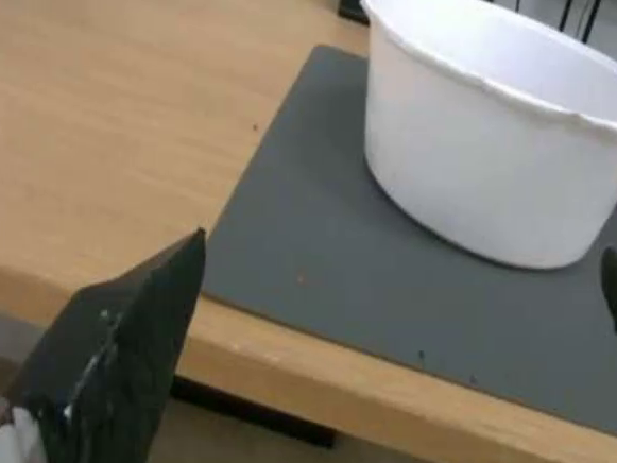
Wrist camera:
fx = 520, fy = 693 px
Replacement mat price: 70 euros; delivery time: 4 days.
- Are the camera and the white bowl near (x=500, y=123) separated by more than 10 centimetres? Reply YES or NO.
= YES
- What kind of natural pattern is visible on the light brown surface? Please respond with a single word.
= Woodgrain
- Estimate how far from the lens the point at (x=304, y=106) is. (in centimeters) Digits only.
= 47.7
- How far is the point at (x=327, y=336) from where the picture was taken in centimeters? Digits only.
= 27.0
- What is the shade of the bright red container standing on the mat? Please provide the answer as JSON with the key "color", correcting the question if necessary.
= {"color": "white", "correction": "The container on the mat is white, not bright red."}
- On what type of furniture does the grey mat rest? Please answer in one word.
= Table
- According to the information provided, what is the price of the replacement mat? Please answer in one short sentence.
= The replacement mat costs 70 euros.
